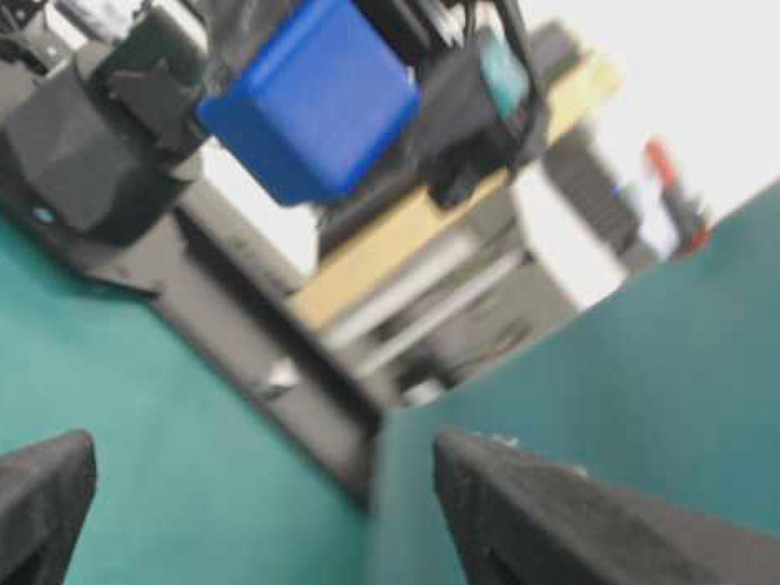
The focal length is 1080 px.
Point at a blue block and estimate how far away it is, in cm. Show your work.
Location: (310, 98)
Edges: (252, 171), (384, 38)
Apparent size = √((384 - 252)² + (171 - 38)²) = 187 px
Real size ≈ 4.9 cm
Depth = focal length × real size / apparent size = 1080 × 4.9 / 187 = 28.3 cm
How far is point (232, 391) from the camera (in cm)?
80.2
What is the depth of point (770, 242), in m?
0.758
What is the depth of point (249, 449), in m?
0.776
